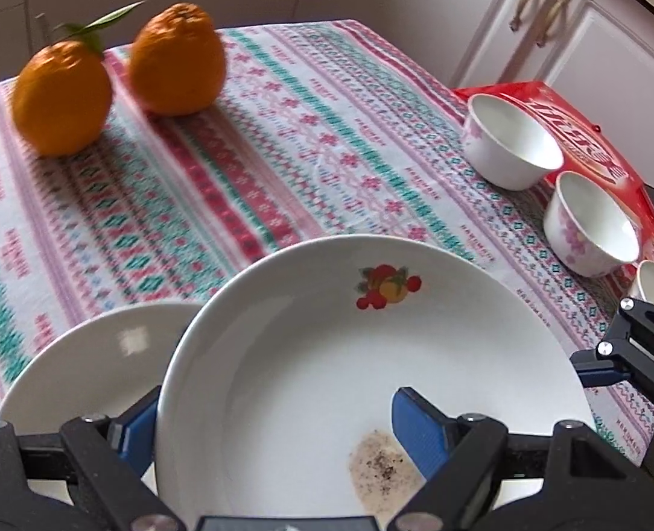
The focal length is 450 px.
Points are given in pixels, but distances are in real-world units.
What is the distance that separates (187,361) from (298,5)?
1323 millimetres

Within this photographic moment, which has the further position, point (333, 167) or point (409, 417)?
point (333, 167)

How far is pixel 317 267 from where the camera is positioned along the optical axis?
0.564 ft

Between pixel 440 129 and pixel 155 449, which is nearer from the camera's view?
pixel 155 449

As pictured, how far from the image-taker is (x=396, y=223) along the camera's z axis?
347mm

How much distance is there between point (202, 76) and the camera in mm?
312

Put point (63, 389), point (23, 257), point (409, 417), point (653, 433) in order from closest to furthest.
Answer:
point (409, 417), point (63, 389), point (23, 257), point (653, 433)

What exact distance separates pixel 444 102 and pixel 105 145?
37.8cm

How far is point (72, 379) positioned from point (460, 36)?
99.8 centimetres

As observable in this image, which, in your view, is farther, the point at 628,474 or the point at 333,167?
the point at 333,167

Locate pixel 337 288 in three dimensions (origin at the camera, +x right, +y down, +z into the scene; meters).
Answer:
(0.004, 0.009, 0.178)

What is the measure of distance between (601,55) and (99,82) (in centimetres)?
86.5

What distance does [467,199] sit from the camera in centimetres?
39.5

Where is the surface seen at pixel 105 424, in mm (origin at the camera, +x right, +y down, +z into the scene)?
(-54, 39, 96)

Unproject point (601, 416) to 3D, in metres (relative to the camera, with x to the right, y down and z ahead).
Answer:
(0.227, 0.118, 0.301)

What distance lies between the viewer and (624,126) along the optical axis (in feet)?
2.363

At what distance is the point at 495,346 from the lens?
19.1 centimetres

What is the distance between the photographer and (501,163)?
0.386 m

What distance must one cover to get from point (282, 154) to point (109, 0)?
2.577ft

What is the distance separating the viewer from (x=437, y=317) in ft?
0.637

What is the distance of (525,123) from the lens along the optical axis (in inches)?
17.33

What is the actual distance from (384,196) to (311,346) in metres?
0.215

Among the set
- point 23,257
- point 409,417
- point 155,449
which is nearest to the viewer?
point 155,449
